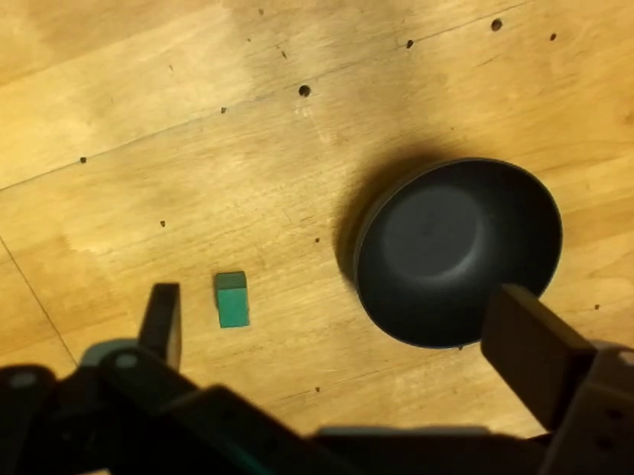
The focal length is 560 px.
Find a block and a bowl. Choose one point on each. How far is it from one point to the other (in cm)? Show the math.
Block: at (233, 299), depth ≈ 53.1 cm
Bowl: at (455, 245), depth ≈ 55.1 cm
Offset in the image plane ≈ 22.4 cm
Depth offset = 55.1 - 53.1 = 2.0 cm
Straight-line distance = √(offset in the image plane² + depth offset²) = √(22.4² + 2.0²) = 22.5 cm
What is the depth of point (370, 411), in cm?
64.1
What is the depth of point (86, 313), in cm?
56.7
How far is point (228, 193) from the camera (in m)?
0.520
